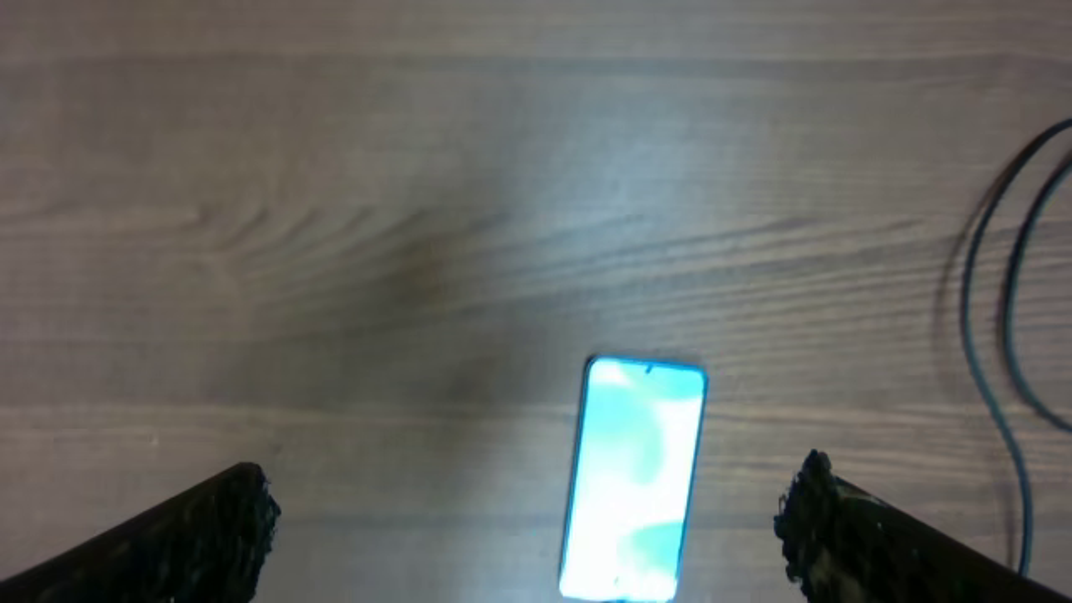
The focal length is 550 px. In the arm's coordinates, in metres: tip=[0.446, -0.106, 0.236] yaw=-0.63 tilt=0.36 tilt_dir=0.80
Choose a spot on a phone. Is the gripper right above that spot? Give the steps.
Phone: pixel (642, 401)
Going straight down, the gripper lands at: (514, 319)
Gap right in the picture ≈ 0.078 m
Gap up in the picture ≈ -0.049 m
Picture right, in the arm's axes = (cos(yaw), sin(yaw)) = (cos(-0.63), sin(-0.63)) = (0.808, -0.589)
Picture up, in the arm's axes = (-sin(yaw), cos(yaw)) = (0.589, 0.808)
Move = gap right × picture right + gap up × picture up = 0.078 × (0.808, -0.589) + (-0.049) × (0.589, 0.808) = (0.034, -0.086) m
Target = tip + move = (0.446, -0.106) + (0.034, -0.086) = (0.480, -0.192) m
Distance to move = √(0.034² + (-0.086)²) = 0.092 m
Lined up (within 0.02 m)? 0.092 ≥ 0.02, so no
